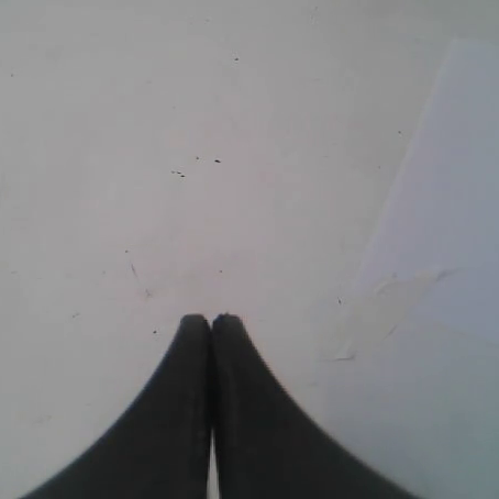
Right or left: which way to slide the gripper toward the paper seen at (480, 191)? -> Right
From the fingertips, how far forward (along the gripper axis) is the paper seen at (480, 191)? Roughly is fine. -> Roughly 17 centimeters
